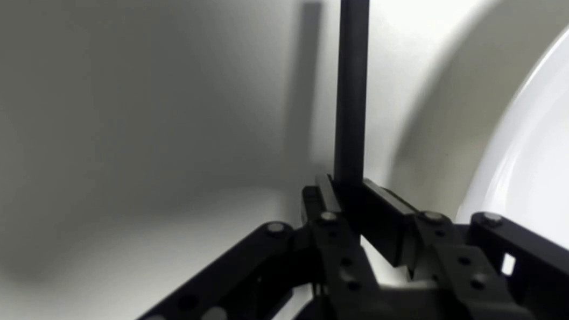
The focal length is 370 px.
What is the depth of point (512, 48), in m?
0.167
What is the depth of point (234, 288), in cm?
9.4
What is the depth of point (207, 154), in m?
0.174
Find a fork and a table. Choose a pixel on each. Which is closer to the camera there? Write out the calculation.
Fork: pixel (351, 88), depth ≈ 14.4 cm
Table: pixel (33, 308), depth ≈ 19.4 cm
Comparison: 14.4 < 19.4
Answer: fork
